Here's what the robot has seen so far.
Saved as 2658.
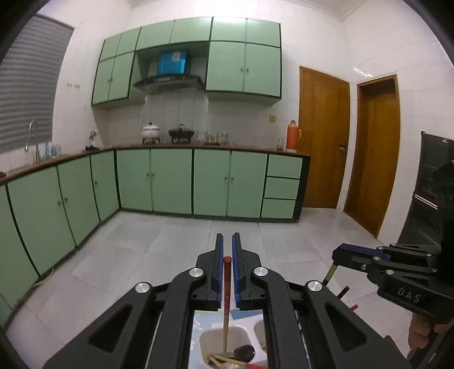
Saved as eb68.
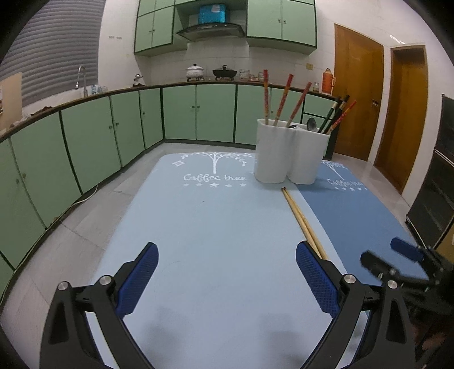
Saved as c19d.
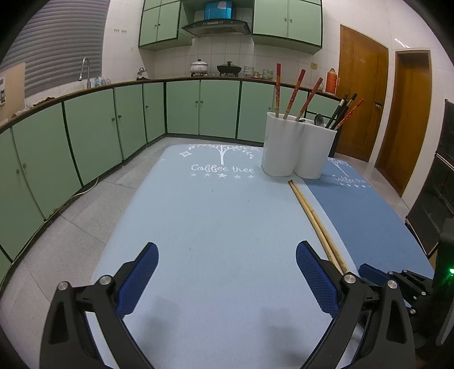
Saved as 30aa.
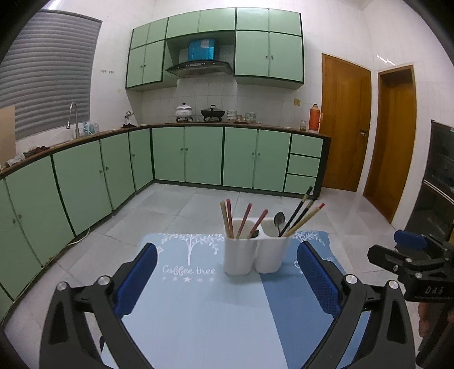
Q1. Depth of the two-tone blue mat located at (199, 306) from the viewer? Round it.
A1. Depth: 1 foot.

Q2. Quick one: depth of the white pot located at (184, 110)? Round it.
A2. Somewhere near 6 feet.

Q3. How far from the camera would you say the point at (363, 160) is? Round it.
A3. I'd say 7 feet.

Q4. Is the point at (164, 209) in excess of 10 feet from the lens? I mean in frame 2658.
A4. Nope

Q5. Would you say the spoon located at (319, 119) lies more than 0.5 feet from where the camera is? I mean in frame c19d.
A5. Yep

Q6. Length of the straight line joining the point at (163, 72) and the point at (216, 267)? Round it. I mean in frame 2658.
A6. 7 feet or so.

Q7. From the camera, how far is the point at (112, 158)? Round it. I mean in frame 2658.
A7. I'd estimate 5 feet.

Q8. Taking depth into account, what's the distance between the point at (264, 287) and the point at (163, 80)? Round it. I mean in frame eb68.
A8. That's roughly 9 feet.

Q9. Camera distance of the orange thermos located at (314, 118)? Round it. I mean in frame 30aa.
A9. The depth is 5 feet.

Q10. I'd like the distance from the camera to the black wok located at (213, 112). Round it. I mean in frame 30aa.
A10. That's 6 feet.

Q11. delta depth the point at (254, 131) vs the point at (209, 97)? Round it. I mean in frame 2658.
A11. Roughly 1 foot.

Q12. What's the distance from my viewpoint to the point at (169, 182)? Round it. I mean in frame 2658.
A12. 6 feet, roughly.

